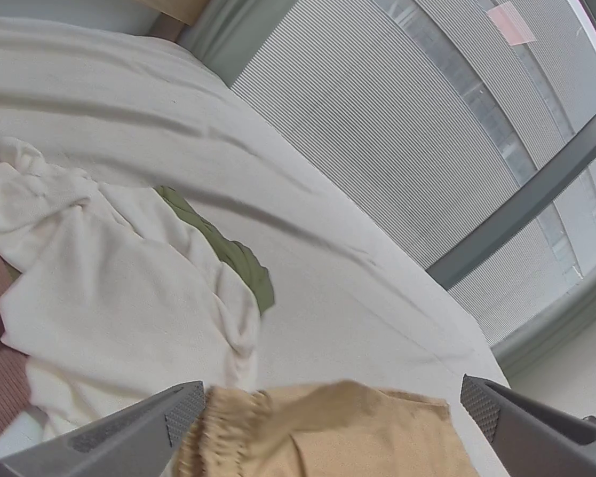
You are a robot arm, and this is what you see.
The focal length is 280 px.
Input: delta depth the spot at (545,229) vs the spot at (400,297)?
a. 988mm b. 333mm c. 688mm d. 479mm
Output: d. 479mm
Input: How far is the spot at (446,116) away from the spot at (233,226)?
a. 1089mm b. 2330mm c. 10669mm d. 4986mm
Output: a. 1089mm
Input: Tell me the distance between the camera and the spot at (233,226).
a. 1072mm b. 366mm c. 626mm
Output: b. 366mm
